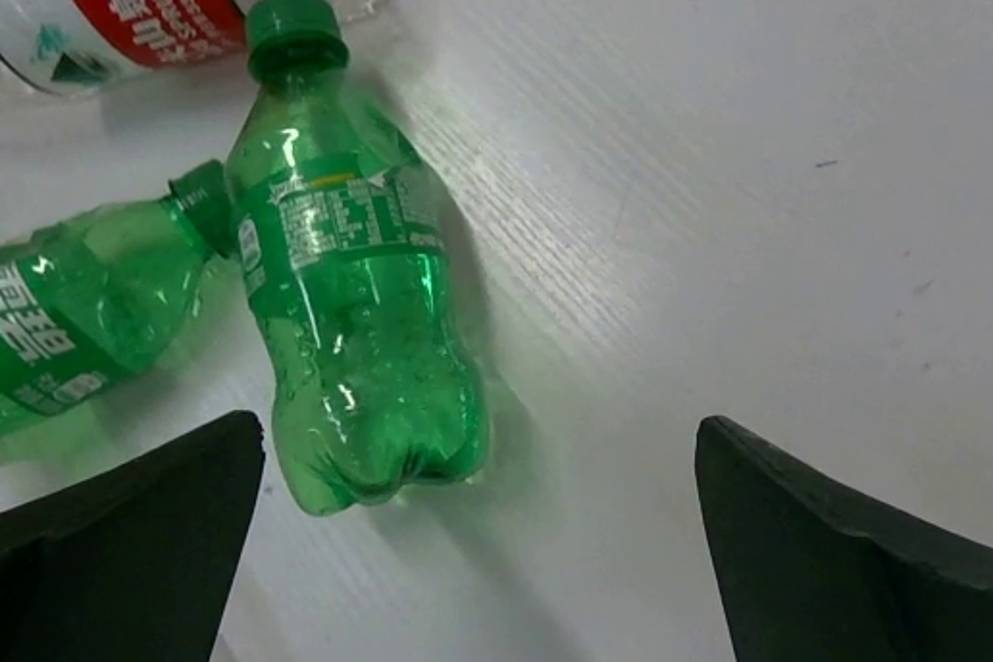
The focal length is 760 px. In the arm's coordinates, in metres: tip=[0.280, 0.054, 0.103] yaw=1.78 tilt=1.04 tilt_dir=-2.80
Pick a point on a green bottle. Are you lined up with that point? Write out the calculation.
Green bottle: at (378, 407)
Where the gripper would land if lowered vertically: (549, 439)
Gap right in the image ≈ -0.038 m
Gap up in the image ≈ 0.007 m
Image right, in the arm's axes = (cos(yaw), sin(yaw)) = (cos(1.78), sin(1.78)) = (-0.208, 0.978)
Image up, in the arm's axes = (-sin(yaw), cos(yaw)) = (-0.978, -0.208)
Move = gap right × image right + gap up × image up = -0.038 × (-0.208, 0.978) + 0.007 × (-0.978, -0.208) = (0.001, -0.039) m
Target = tip + move = (0.280, 0.054) + (0.001, -0.039) = (0.281, 0.015) m
Distance to move = √(0.001² + (-0.039)²) = 0.039 m
Lined up (within 0.02 m)? 0.039 ≥ 0.02, so no
